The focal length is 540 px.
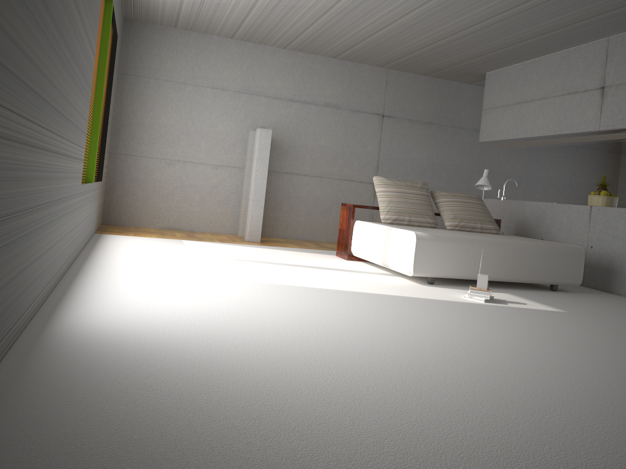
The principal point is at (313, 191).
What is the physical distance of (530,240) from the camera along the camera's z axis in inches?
252

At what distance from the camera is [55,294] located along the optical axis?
335cm

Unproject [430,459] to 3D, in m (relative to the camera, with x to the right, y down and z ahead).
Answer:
(0.37, 0.84, 1.69)

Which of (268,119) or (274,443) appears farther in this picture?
(268,119)

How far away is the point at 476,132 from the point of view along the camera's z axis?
1017 centimetres

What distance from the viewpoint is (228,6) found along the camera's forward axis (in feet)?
23.4

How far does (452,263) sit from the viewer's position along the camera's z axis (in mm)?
5477

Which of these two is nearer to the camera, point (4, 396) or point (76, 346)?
point (4, 396)

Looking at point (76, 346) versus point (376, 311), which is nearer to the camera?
point (76, 346)

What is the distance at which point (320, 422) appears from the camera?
1.88 metres

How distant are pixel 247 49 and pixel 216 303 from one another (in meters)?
6.04

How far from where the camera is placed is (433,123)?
988cm

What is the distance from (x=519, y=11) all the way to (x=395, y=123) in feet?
11.9

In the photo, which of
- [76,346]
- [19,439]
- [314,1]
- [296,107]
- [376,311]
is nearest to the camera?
[19,439]

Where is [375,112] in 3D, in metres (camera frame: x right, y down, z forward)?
(1.09, -1.39, 9.52)

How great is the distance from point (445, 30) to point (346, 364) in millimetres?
5701

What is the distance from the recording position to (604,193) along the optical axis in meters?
6.96

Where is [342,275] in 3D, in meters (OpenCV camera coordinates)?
(0.30, 0.85, 5.50)

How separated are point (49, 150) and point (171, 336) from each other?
1122 mm

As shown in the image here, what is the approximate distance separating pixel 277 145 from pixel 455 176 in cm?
343

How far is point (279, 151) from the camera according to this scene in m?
9.00

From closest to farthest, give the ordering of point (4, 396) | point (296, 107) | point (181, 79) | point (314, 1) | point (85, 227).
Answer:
1. point (4, 396)
2. point (85, 227)
3. point (314, 1)
4. point (181, 79)
5. point (296, 107)

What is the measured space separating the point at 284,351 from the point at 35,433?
128 centimetres
